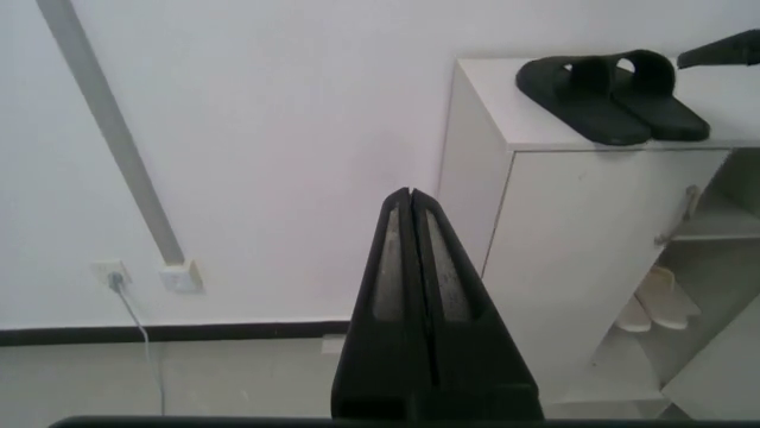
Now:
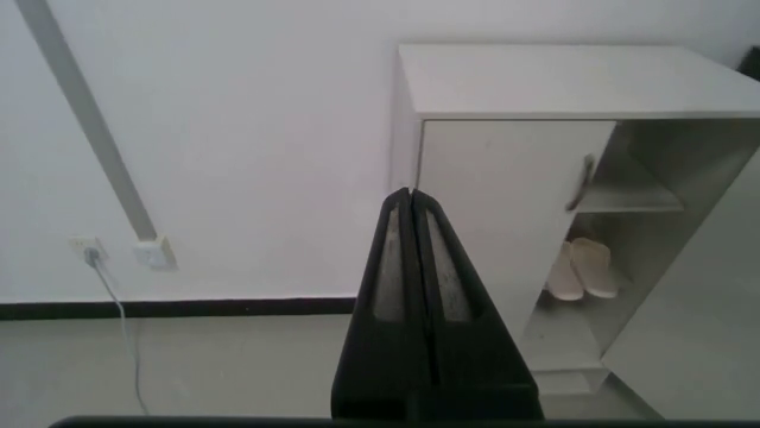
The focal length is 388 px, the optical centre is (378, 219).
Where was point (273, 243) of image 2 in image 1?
[307, 266]
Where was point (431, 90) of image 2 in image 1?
[515, 115]
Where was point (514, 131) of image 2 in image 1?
[614, 162]
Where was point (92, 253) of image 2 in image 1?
[115, 278]
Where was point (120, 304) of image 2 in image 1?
[143, 329]
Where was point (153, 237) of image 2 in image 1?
[181, 261]
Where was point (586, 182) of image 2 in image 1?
[686, 213]
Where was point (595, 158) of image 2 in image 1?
[699, 189]
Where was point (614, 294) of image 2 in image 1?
[684, 325]
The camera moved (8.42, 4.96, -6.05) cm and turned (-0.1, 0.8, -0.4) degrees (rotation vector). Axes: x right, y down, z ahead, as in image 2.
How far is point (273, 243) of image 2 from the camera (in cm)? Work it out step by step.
Match in image 1: (307, 266)
Lens distortion: small
Corrected for the turn = (307, 266) rotated by (0.1, -0.8, 0.4) degrees = (301, 265)
Disparity in x = 301 − 273 = 28 px
Pixels from centre = 301 − 378 = -77 px
Depth = (focal length × move right − pixels from centre × move ahead) / disparity = (388 × 8.42 − (-77) × (-6.05)) / 28 = (3266.96 − 465.85) / 28 = 2801.11 / 28 = 100.0 cm
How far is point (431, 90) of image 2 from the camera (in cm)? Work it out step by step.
Match in image 1: (515, 115)
Lens distortion: small
Corrected for the turn = (515, 115) rotated by (0.1, -0.8, 0.4) degrees = (510, 116)
Disparity in x = 510 − 431 = 79 px
Pixels from centre = 510 − 378 = 132 px
Depth = (focal length × move right − pixels from centre × move ahead) / disparity = (388 × 8.42 − 132 × (-6.05)) / 79 = (3266.96 − (-798.6)) / 79 = 4065.56 / 79 = 51.5 cm
